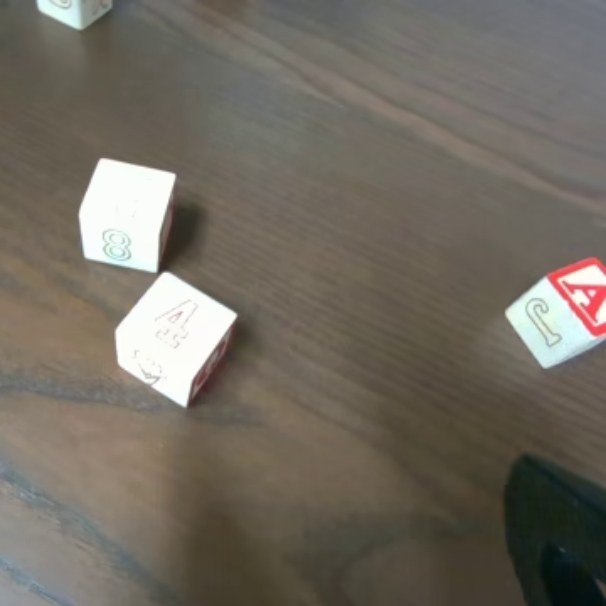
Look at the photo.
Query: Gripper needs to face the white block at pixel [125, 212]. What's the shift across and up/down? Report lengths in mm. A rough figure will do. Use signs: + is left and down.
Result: +38, -18
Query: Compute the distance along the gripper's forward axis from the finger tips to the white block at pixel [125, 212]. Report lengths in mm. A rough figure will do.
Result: 119
